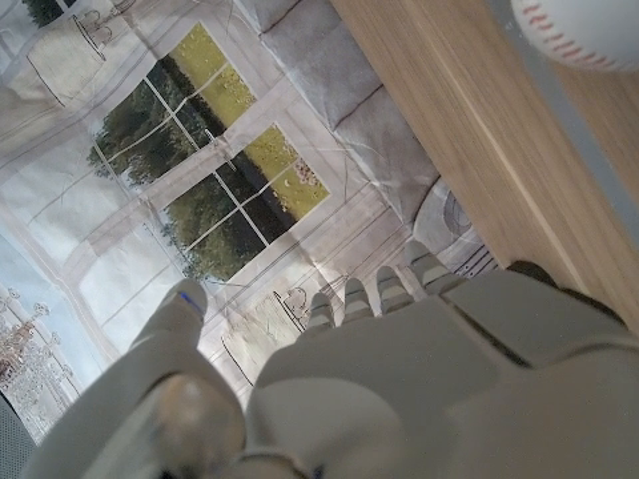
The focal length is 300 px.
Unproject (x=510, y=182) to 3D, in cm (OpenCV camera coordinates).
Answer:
(21.5, -5.8, 34.0)

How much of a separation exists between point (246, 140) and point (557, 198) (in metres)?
0.420

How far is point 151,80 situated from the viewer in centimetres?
49.6

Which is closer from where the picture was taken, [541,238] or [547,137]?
[547,137]

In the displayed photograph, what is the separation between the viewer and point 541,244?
35.9 centimetres

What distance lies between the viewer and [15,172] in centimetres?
47.3

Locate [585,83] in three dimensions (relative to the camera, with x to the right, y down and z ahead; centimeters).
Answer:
(17.7, -9.6, 20.4)

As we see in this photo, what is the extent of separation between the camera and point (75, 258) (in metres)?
0.462

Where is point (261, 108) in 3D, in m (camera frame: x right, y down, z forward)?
(-0.096, -0.199, 0.492)

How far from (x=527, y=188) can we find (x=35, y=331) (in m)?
0.779

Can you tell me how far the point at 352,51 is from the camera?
487 mm

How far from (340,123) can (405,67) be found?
0.407 ft

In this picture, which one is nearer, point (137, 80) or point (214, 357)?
point (214, 357)

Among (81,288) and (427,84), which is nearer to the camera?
(427,84)

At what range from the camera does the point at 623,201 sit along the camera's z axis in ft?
0.754

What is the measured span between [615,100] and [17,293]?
0.786 m

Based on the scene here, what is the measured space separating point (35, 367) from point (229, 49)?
0.629m

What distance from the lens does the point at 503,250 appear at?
1.500 ft

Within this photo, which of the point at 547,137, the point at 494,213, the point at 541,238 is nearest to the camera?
the point at 547,137

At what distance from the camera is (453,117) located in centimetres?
36.6

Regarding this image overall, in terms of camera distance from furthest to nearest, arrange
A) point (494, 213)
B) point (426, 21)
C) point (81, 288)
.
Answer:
1. point (81, 288)
2. point (494, 213)
3. point (426, 21)

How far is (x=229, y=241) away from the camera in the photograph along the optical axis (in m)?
0.460

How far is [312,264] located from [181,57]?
0.382 metres
